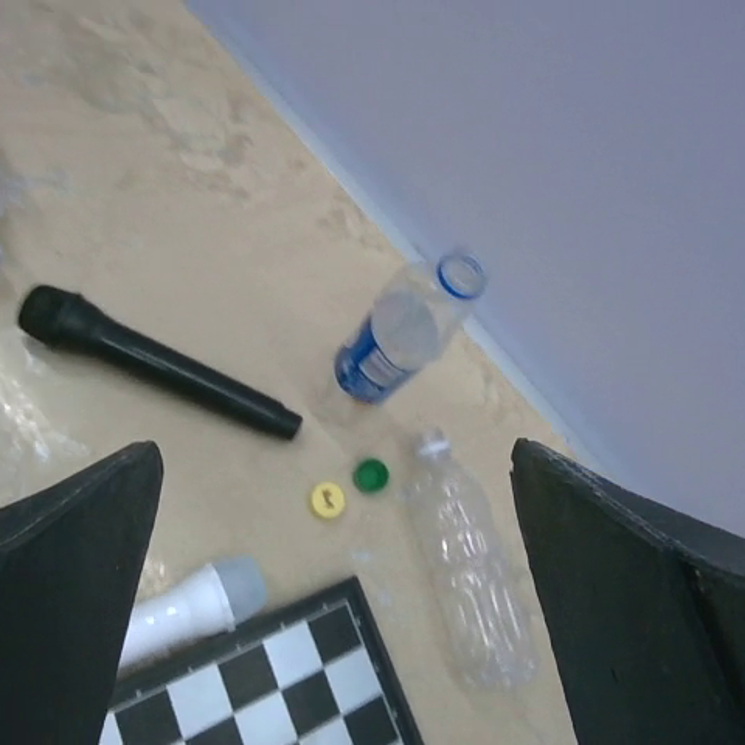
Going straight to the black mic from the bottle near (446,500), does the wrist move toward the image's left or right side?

left

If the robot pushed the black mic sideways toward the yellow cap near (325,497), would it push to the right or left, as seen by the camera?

right

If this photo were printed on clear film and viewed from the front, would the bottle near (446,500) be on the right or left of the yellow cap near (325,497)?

right

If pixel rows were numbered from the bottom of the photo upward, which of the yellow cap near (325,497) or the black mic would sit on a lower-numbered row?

the yellow cap

